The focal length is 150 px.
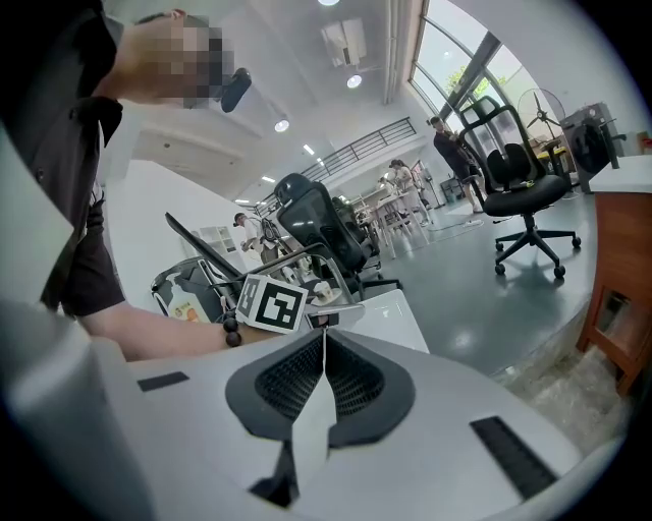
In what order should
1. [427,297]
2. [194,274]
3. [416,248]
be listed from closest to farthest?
[427,297] < [194,274] < [416,248]

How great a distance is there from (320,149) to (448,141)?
16.974ft

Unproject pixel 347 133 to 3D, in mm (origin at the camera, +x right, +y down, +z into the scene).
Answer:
(793, -4830, 5065)

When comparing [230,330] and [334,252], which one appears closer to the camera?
[230,330]

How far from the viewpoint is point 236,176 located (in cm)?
614.7

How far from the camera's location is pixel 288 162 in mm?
5985

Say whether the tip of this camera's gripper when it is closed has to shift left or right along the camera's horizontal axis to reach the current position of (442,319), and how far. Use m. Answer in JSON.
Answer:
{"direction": "right", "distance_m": 0.640}

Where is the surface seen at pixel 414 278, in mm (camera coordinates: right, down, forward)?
(776, 191, 1272)

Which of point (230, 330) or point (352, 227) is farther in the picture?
point (352, 227)

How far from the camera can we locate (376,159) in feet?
16.610

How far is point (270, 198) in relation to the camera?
21.962 feet

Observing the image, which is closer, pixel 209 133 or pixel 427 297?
pixel 427 297

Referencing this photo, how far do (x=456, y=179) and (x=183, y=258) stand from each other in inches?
289.00

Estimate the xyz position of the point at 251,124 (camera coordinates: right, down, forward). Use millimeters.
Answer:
(-2962, -5142, 4511)

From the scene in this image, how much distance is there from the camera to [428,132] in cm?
384.9

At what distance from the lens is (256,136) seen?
516.4 cm

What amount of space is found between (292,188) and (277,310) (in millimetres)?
943

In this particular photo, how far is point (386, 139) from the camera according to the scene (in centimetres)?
481.1

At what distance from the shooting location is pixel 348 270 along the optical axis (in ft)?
3.476

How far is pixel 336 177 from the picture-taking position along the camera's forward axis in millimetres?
5621

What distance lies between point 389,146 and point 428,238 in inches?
186.37

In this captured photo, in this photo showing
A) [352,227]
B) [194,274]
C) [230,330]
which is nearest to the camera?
[230,330]

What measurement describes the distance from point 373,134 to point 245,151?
5.477 m

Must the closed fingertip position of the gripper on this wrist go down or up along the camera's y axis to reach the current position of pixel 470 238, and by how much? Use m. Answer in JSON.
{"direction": "up", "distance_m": 0.260}

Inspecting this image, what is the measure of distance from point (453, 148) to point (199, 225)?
14.974 feet

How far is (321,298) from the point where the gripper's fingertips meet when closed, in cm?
17.4

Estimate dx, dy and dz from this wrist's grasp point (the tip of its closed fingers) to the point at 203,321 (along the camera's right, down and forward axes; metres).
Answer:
(-0.407, 0.161, 0.304)
